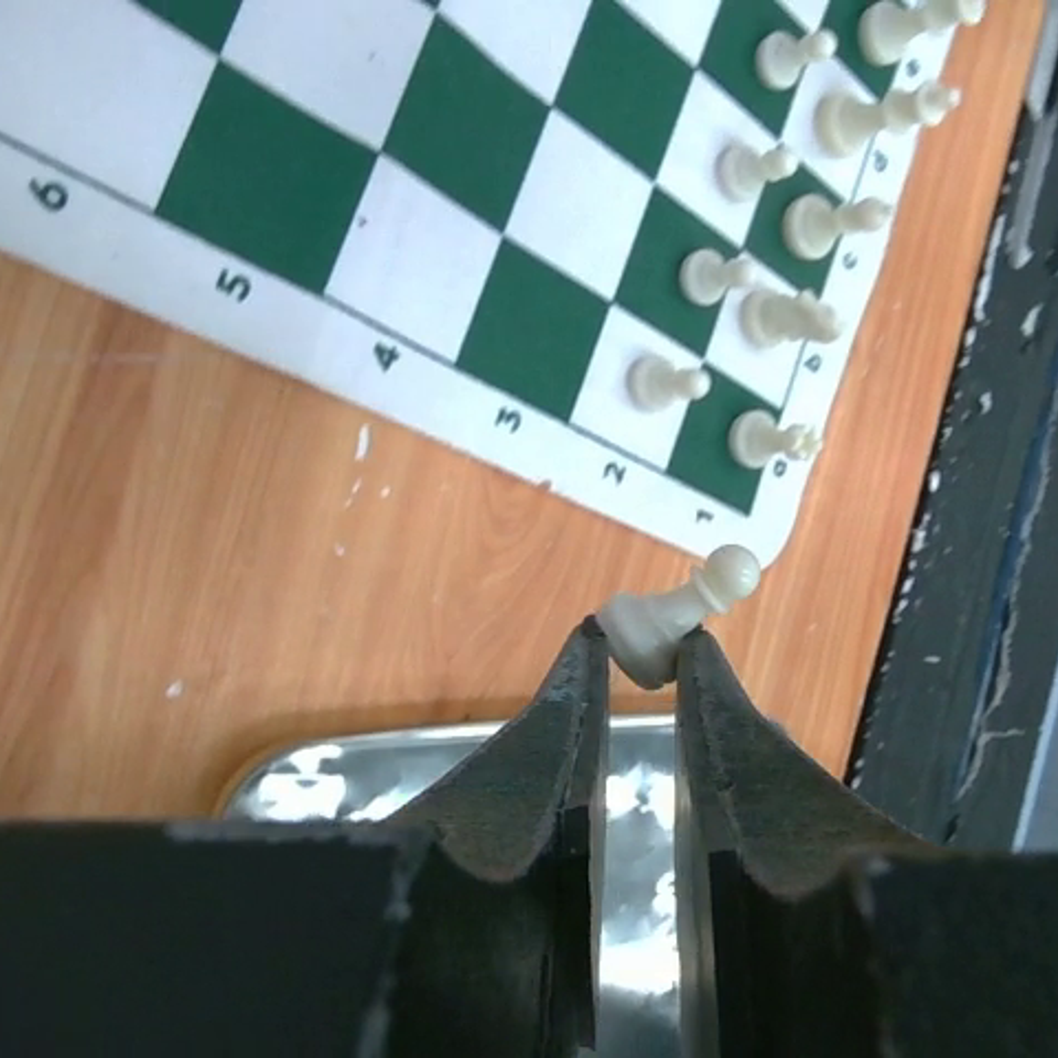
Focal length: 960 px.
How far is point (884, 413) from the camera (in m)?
0.346
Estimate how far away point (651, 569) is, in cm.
29.0
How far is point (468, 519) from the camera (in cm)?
25.1
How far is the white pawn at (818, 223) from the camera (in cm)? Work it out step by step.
True size ≈ 2.8 cm
Opposite edges: (785, 240), (868, 199)
Apparent size = √((868 - 785)² + (240 - 199)²) = 93 px
Distance = focal length · true size / apparent size = 960 · 2.8 / 93 = 28.9 cm
